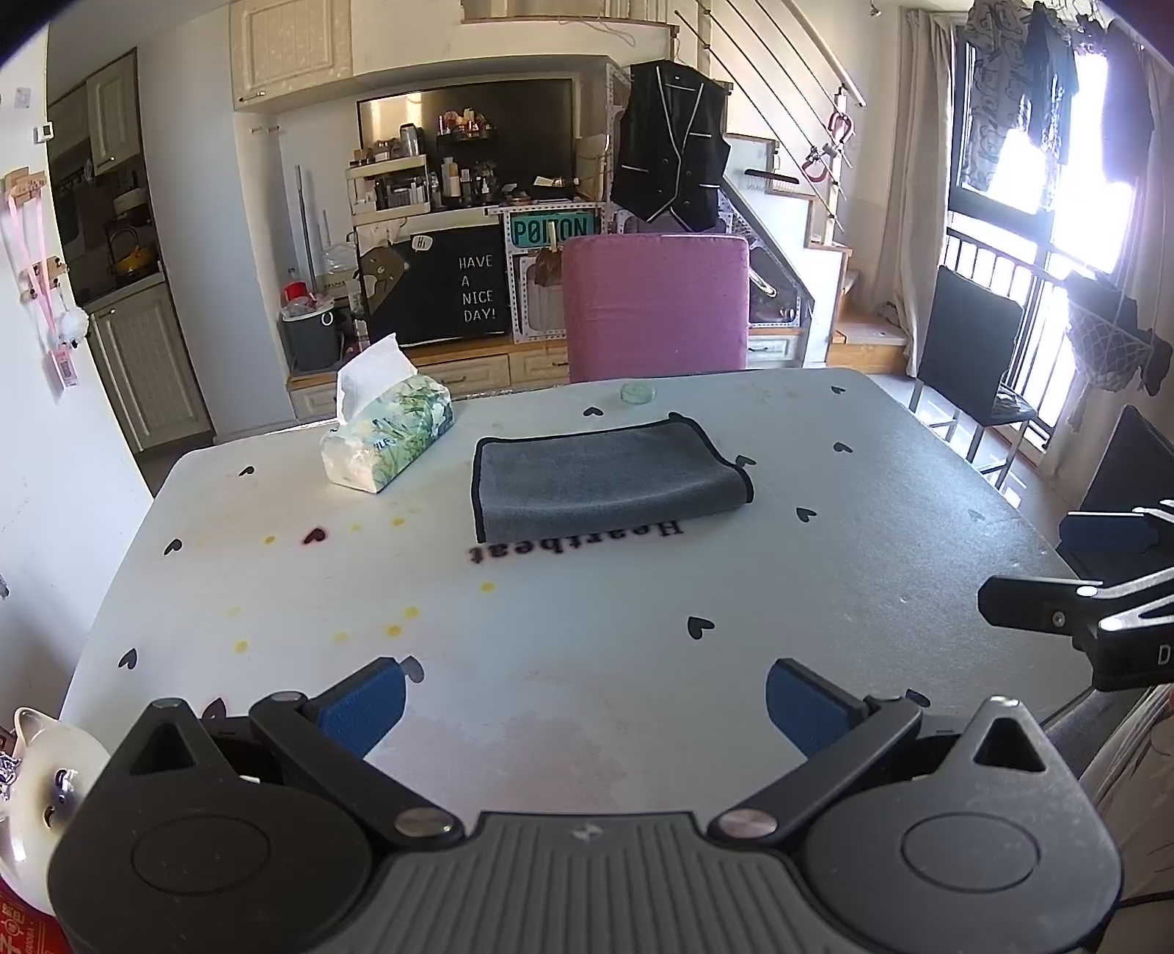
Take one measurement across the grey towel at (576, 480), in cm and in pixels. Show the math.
True size ≈ 29.9 cm
Edges: (472, 494), (728, 461)
Size in the image = √((728 − 472)² + (494 − 461)²) = 258 px
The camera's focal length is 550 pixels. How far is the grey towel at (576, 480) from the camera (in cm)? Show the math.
Depth = focal length × true size / size in the image = 550 × 29.9 / 258 = 63.7 cm
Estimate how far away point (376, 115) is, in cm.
176.9
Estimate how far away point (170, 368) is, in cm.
189.1
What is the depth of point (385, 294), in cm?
205.5
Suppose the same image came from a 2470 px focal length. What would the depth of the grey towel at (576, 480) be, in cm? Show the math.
Depth = focal length × true size / size in the image = 2470 × 29.9 / 258 = 286.3 cm
